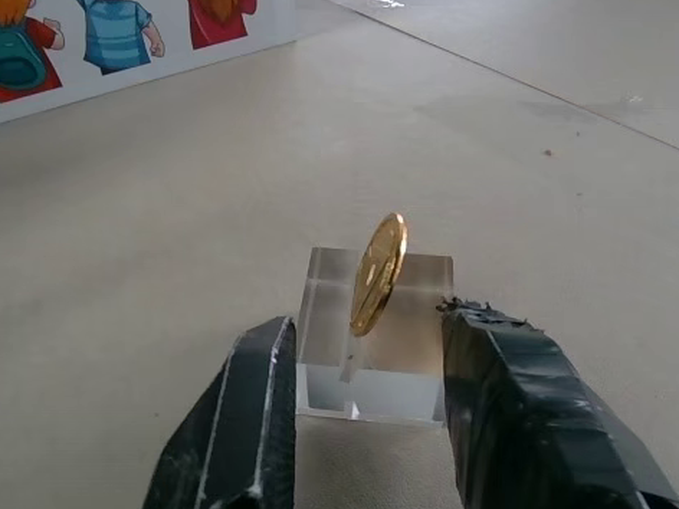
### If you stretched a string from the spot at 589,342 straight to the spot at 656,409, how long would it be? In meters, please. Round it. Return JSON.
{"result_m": 0.02}

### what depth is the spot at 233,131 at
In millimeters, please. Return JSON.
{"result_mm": 189}

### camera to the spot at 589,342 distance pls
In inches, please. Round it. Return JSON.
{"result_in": 5}

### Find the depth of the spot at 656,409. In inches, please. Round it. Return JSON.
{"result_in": 4}

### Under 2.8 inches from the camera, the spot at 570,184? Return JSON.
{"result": false}

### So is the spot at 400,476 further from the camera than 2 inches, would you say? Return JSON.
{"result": true}

